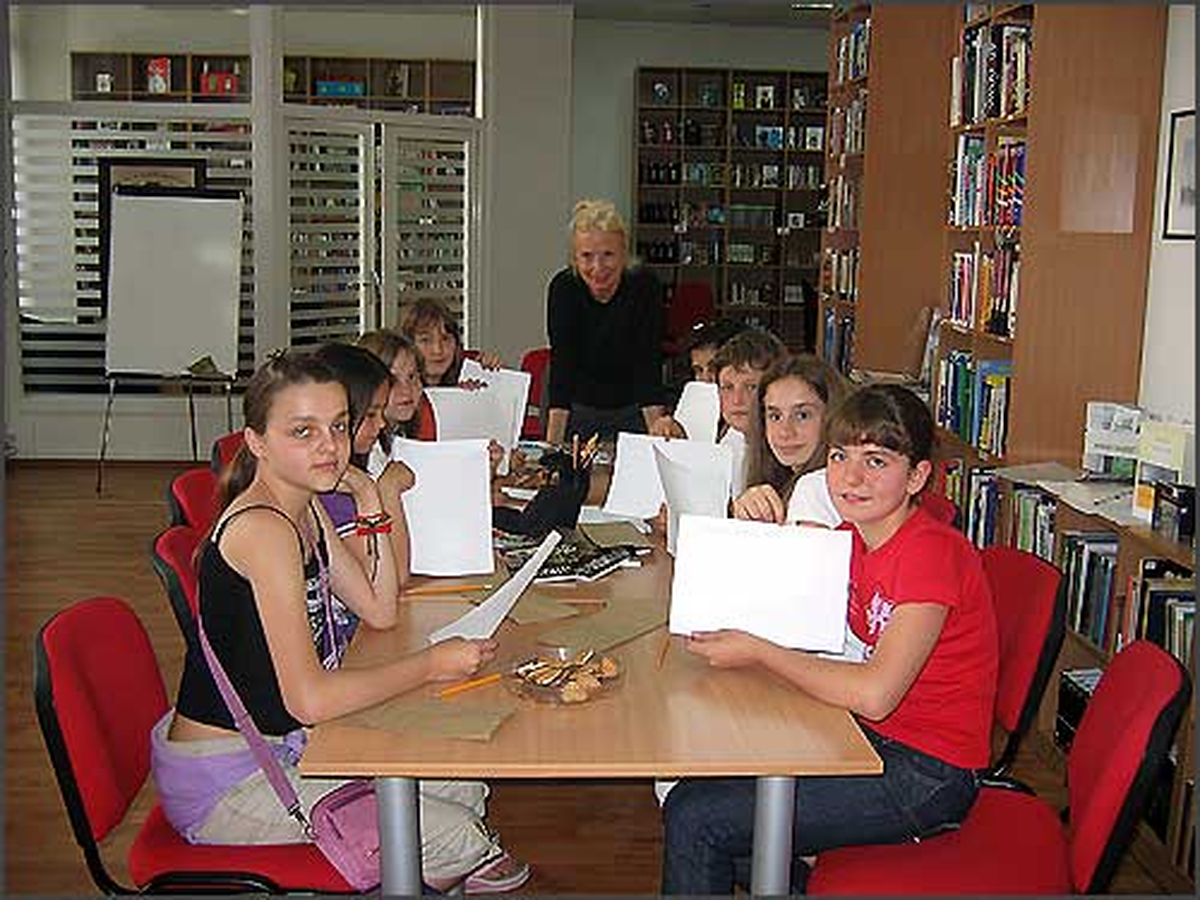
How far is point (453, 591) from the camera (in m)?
2.73
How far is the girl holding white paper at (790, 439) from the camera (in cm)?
300.4
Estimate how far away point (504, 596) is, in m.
2.21
